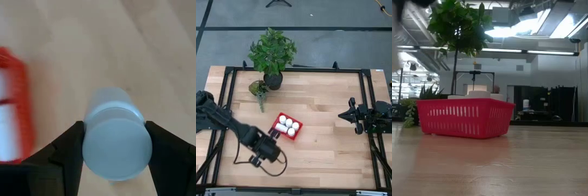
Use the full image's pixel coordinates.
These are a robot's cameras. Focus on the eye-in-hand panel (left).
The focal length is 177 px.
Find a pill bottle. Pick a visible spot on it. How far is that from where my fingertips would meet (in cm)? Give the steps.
Where the fingertips would meet: at (108, 130), depth ~ 11.0 cm
Pill bottle: at (115, 140), depth ~ 8.7 cm
Ahead = object depth - fingertip depth = 8.7 - 11.0 = -2.3 cm
Right of the fingertips ~ 0.1 cm
Down from the fingertips ~ 0.1 cm
Total distance = sqrt(ahead**2 + right**2 + down**2) = sqrt((-2.3)**2 + 0.1**2 + 0.1**2) = 2.3 cm
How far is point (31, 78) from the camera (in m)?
0.25
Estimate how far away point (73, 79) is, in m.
0.25
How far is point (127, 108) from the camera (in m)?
0.10
